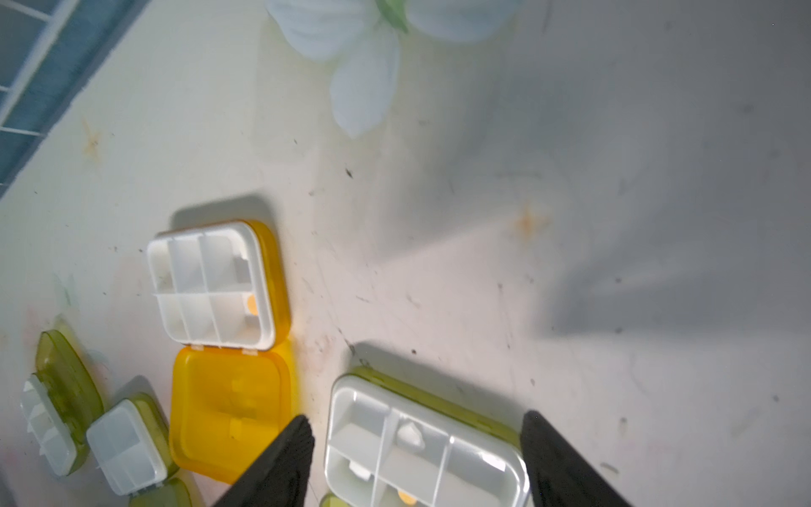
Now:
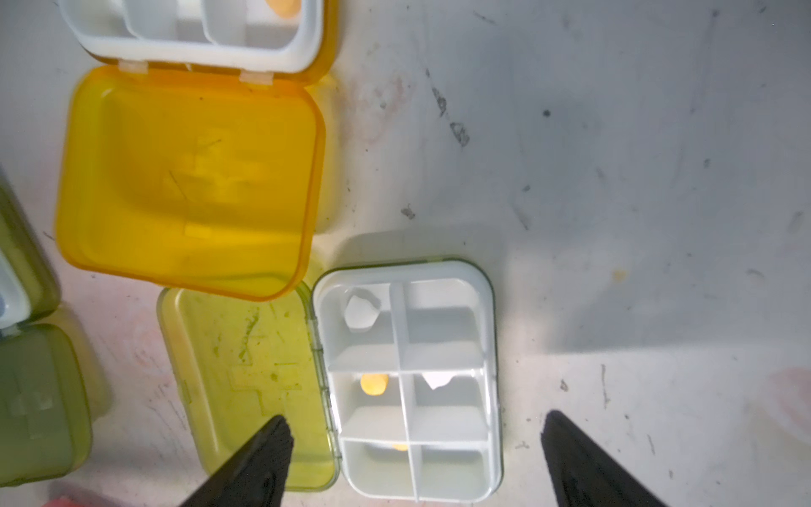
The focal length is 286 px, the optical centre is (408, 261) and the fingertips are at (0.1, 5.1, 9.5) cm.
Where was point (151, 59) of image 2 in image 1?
[204, 344]
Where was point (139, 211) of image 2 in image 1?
[209, 415]
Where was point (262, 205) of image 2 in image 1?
[266, 412]
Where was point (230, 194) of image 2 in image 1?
[251, 402]
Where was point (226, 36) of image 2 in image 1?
[231, 334]
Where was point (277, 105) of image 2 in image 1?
[262, 361]
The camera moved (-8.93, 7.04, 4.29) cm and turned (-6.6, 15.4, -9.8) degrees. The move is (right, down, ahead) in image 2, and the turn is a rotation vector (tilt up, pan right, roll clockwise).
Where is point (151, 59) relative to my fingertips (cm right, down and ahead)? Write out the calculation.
Same point in image 1: (204, 344)
Lens distortion: small, but non-square pixels can throw off triangulation
Depth by eye ≈ 10.1 cm
Right of the camera ≈ -9.1 cm
Down from the camera ≈ -6.7 cm
Offset = (right, down, depth) - fingertips = (-9.1, -6.7, 10.1) - (0.1, 5.1, 9.5) = (-9.2, -11.8, 0.6) cm
Between the fingers? no
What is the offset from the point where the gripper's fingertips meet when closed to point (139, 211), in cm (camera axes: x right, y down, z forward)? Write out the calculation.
Same point in image 1: (209, 415)
Lens distortion: small, but non-square pixels can throw off triangulation
Depth by eye ≈ 12.0 cm
Right of the camera = (x - centre x) * depth / focal length = (139 - 408) * 12.0 / 286 = -11.3 cm
Down from the camera = (y - centre y) * depth / focal length = (211 - 261) * 12.0 / 286 = -2.1 cm
Offset = (right, down, depth) - fingertips = (-11.3, -2.1, 12.0) - (0.1, 5.1, 9.5) = (-11.4, -7.2, 2.5) cm
Between the fingers? no
